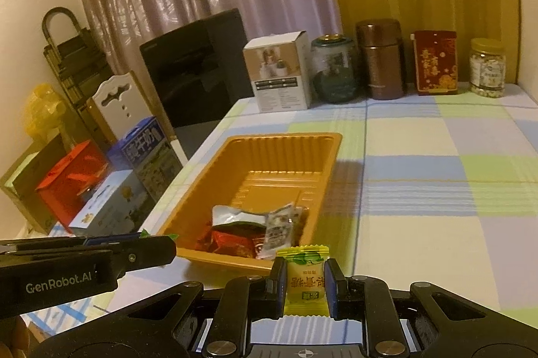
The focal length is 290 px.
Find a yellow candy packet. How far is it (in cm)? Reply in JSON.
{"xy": [304, 260], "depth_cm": 14.0}
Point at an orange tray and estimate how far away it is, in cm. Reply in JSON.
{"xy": [258, 174], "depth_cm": 52.7}
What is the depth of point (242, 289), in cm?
8.6
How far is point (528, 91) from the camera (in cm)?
57.0
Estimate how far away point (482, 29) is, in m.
0.560
